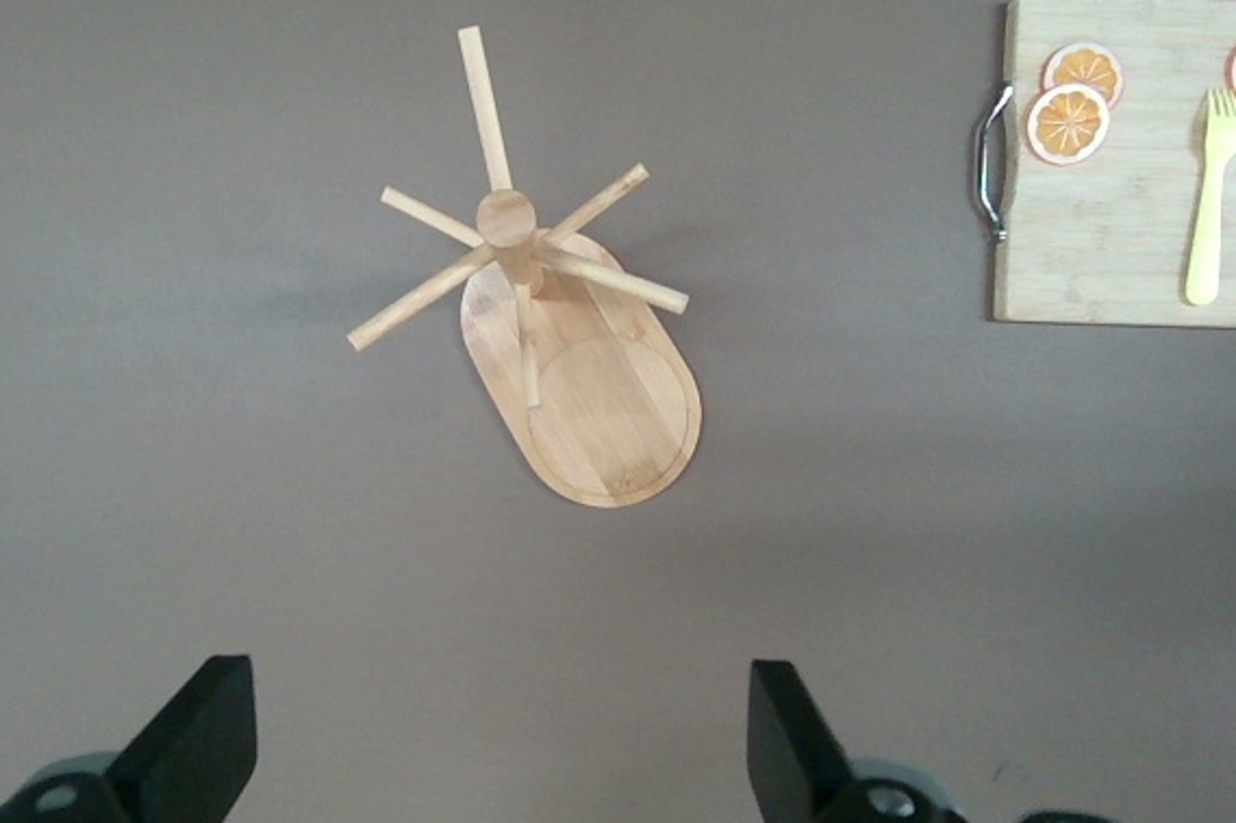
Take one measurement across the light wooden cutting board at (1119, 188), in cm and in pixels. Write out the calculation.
Physical size ≈ 23.6 cm
Edge pixels: (1117, 323), (1122, 1)
Size in pixels = √((1122 - 1117)² + (323 - 1)²) = 322 px
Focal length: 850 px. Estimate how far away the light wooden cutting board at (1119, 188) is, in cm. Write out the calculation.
Distance from the camera = focal length · physical size / size in pixels = 850 · 23.6 / 322 = 62.3 cm
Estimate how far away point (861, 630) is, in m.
0.647
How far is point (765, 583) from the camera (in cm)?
64.5
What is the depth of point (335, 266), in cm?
63.3
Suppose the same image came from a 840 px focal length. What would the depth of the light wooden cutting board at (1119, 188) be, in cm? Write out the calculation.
Distance from the camera = focal length · physical size / size in pixels = 840 · 23.6 / 322 = 61.6 cm
